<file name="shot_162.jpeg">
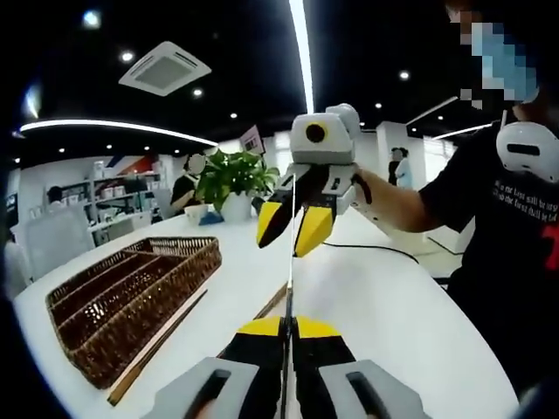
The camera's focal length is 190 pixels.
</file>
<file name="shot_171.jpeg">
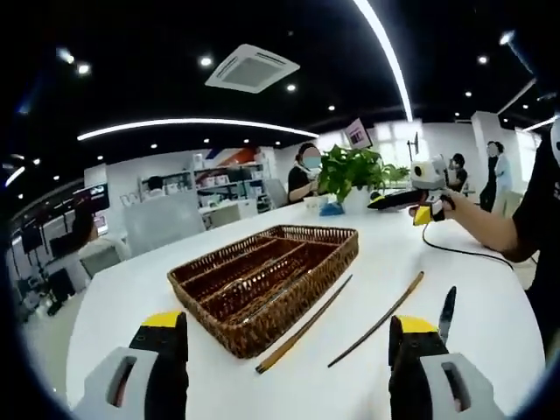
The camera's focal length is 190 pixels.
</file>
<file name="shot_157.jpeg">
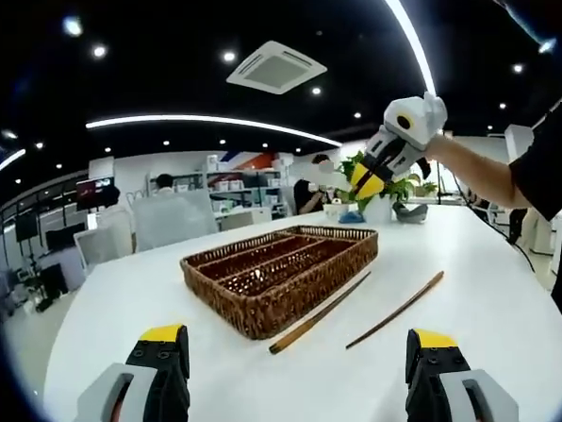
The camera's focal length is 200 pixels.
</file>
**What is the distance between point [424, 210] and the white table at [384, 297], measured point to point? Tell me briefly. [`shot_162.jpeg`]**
Just about 9.4 inches.

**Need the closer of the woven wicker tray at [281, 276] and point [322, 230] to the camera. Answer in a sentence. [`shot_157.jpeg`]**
The woven wicker tray at [281, 276] is nearer the lens.

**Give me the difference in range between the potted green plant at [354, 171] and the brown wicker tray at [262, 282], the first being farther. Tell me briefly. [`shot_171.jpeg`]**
About 15.8 inches further away.

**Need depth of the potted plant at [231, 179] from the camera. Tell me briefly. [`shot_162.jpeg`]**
About 26.5 inches.

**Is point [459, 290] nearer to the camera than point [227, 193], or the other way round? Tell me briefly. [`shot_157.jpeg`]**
Looks like point [459, 290].

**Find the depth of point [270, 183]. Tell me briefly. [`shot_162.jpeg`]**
32.8 inches, roughly.

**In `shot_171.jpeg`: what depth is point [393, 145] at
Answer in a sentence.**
That's 153.0 inches.

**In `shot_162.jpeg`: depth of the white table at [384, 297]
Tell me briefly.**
Depth: 8.2 inches.

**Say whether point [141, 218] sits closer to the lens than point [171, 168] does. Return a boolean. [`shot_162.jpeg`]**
true

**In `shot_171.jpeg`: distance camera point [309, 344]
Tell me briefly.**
7.0 inches.

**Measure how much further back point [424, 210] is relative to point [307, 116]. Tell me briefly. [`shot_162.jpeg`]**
Approximately 5.3 inches.

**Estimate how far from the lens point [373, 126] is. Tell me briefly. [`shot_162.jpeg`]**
About 161.6 inches.

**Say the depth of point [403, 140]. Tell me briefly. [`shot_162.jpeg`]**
142.2 inches.

